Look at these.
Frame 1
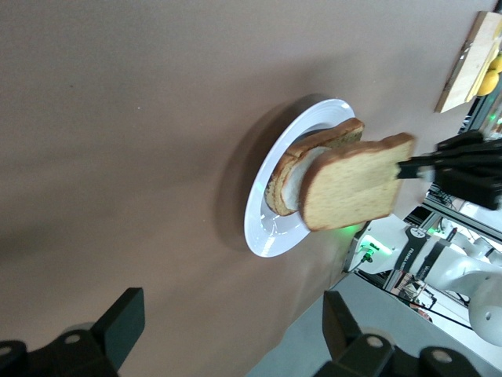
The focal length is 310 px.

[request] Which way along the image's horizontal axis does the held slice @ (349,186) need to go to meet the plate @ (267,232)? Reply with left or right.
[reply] Left
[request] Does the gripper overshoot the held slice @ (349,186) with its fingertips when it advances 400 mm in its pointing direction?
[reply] Yes
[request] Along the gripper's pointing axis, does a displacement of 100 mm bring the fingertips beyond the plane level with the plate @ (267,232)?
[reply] No
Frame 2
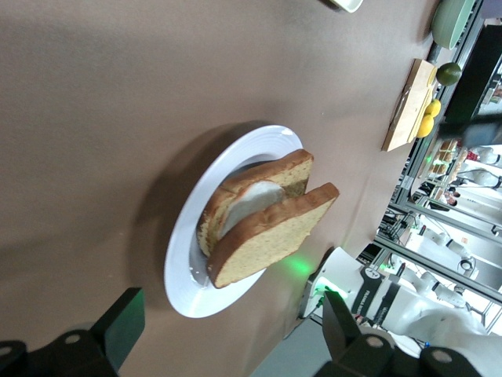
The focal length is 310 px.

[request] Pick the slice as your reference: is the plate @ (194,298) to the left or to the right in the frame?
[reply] Left
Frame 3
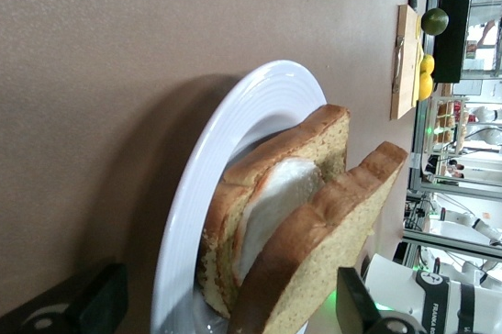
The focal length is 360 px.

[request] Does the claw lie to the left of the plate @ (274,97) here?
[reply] Yes
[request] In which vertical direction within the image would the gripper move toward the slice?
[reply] Up
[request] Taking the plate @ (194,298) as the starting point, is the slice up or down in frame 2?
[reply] Up
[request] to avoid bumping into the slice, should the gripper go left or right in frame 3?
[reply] Left
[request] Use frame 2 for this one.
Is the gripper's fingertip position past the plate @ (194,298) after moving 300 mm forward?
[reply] Yes
